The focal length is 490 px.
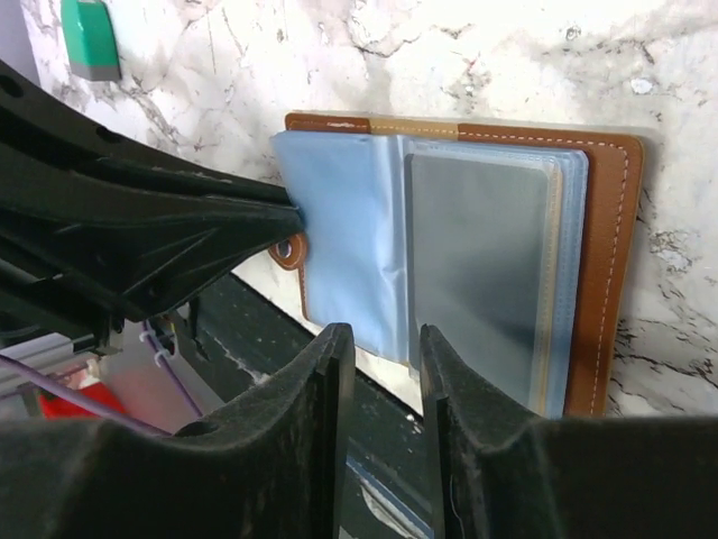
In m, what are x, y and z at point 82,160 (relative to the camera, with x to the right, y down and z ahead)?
(-0.100, -0.040, 0.186)

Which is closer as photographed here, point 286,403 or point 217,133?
point 286,403

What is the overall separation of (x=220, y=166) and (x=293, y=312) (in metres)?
0.097

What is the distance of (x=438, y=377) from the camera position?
0.097 meters

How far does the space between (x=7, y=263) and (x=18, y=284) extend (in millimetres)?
13

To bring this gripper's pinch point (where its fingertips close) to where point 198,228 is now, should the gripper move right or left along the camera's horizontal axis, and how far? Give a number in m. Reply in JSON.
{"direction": "left", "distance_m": 0.073}

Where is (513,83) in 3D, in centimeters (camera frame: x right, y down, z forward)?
(4.6, -5.5, 14.0)

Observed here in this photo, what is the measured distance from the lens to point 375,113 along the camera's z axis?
0.612ft

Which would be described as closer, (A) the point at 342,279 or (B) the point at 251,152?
(A) the point at 342,279

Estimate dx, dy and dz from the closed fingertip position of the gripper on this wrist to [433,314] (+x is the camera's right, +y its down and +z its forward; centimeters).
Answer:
(2.0, -0.3, 3.4)

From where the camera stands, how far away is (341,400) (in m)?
0.120

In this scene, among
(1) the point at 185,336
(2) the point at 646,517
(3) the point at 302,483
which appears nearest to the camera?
(2) the point at 646,517

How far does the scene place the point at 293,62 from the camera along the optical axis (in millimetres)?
215

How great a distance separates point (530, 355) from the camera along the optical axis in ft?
0.503

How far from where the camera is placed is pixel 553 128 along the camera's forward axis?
13.5cm

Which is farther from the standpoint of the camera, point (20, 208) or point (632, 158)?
point (20, 208)

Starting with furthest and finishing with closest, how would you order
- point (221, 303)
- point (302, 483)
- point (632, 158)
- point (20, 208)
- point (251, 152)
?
1. point (221, 303)
2. point (251, 152)
3. point (20, 208)
4. point (632, 158)
5. point (302, 483)

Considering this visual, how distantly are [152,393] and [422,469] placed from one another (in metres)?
0.441

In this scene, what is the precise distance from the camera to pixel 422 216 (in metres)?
0.174

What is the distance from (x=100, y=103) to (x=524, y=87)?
1.307 feet

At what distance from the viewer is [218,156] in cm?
29.3

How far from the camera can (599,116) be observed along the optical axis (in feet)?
0.407

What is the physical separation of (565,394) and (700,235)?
6.3cm

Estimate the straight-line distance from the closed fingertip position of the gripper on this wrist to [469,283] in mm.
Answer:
37

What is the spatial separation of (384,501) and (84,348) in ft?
0.539

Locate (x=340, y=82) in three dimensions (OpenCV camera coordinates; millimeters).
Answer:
(-7, -75, 196)

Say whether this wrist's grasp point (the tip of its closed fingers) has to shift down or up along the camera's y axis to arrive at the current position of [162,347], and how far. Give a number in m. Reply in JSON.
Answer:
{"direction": "down", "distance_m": 0.055}
